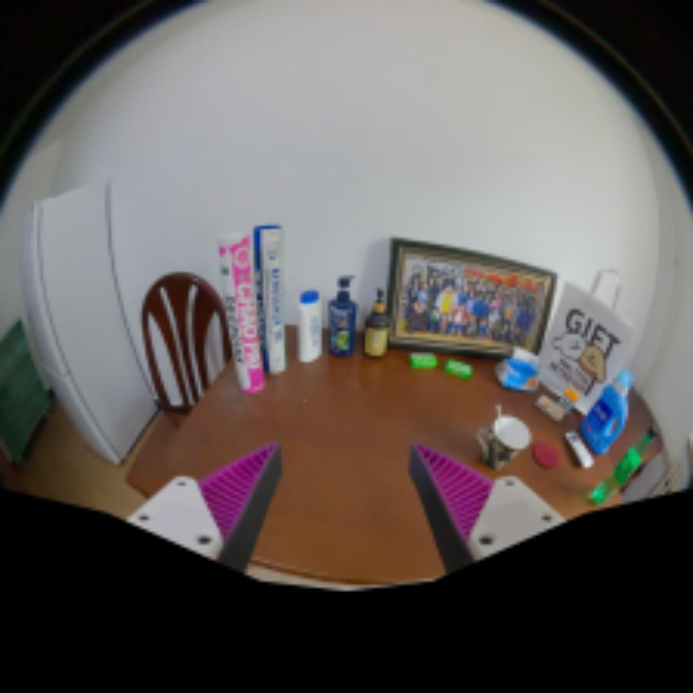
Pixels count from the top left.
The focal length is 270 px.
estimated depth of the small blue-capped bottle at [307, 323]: 74.3 cm.
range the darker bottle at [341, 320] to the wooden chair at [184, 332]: 60.7 cm.
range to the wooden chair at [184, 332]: 88.3 cm.
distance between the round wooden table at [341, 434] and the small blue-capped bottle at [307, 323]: 32.2 cm.
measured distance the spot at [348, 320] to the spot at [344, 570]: 62.4 cm.
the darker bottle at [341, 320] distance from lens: 76.7 cm.
